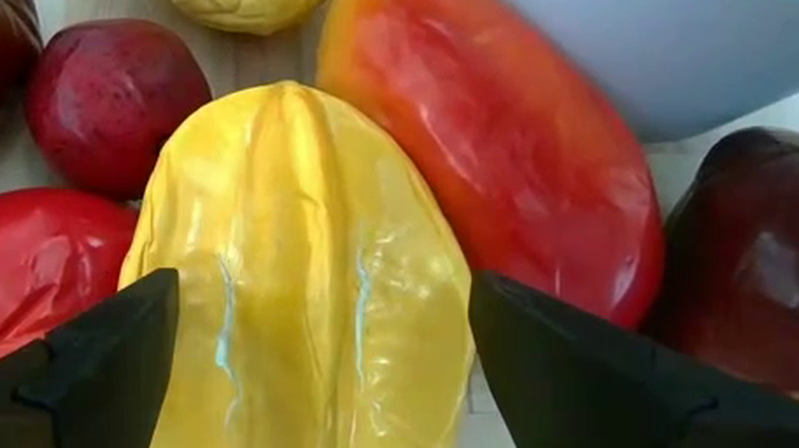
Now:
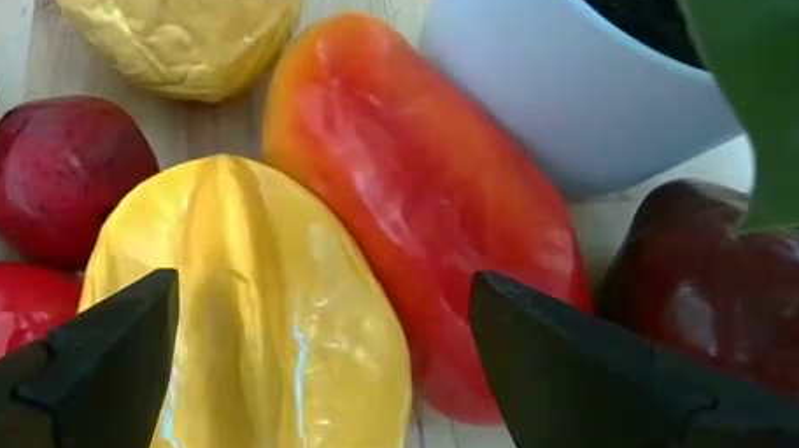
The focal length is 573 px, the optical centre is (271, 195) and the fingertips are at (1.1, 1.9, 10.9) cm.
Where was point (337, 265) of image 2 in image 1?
[404, 200]
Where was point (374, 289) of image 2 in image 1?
[441, 227]
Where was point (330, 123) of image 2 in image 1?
[395, 53]
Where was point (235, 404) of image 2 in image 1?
[295, 335]
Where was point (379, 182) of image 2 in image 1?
[448, 115]
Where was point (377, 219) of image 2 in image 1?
[445, 153]
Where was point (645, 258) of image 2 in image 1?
[718, 205]
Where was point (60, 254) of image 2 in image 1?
[114, 180]
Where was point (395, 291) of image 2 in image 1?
[463, 228]
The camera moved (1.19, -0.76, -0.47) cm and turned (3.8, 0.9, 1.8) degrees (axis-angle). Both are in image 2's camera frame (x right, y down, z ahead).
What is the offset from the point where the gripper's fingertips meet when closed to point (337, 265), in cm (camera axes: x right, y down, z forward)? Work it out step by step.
Same point in image 1: (404, 200)
Lens distortion: small
With the camera's turn undone = (404, 200) rotated by (-3.8, -0.9, -1.8) degrees = (396, 234)
Disparity in x = 396 - 337 = 59 px
Pixels from centre = 396 - 271 = 125 px
Depth = (focal length * move right - pixels from centre * move ahead) / disparity = (573 * 1.19 - 125 * (-0.47)) / 59 = (681.87 - (-58.75)) / 59 = 740.62 / 59 = 12.6 cm
Right of the camera = (x - centre x) * depth / focal length = (337 - 271) * 12.6 / 573 = 1.5 cm
Down from the camera = (y - centre y) * depth / focal length = (265 - 195) * 12.6 / 573 = 1.5 cm
Offset = (right, down, depth) - fingertips = (1.5, 1.5, 12.6) - (1.1, 1.9, 10.9) = (0.4, -0.4, 1.7) cm
Would closing now pinch that exact spot? no
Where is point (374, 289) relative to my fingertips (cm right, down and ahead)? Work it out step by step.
Same point in image 1: (441, 227)
Lens distortion: small
With the camera's turn undone = (441, 227) rotated by (-3.8, -0.9, -1.8) degrees = (434, 260)
Disparity in x = 434 - 374 = 60 px
Pixels from centre = 434 - 271 = 163 px
Depth = (focal length * move right - pixels from centre * move ahead) / disparity = (573 * 1.19 - 163 * (-0.47)) / 60 = (681.87 - (-76.61)) / 60 = 758.48 / 60 = 12.6 cm
Right of the camera = (x - centre x) * depth / focal length = (374 - 271) * 12.6 / 573 = 2.3 cm
Down from the camera = (y - centre y) * depth / focal length = (289 - 195) * 12.6 / 573 = 2.1 cm
Offset = (right, down, depth) - fingertips = (2.3, 2.1, 12.6) - (1.1, 1.9, 10.9) = (1.2, 0.2, 1.7) cm
Would closing now pinch that exact spot? no
